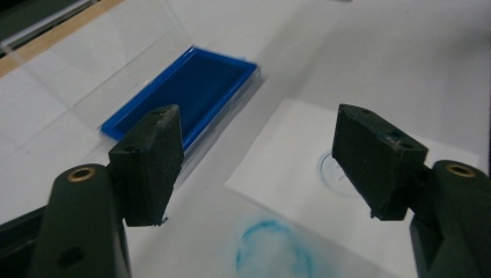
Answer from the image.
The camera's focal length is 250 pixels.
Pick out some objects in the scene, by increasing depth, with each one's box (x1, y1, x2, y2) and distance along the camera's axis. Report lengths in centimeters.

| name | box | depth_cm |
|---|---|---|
| white paper | [226, 98, 417, 277] | 18.9 |
| blue ink pad | [101, 47, 258, 151] | 24.3 |

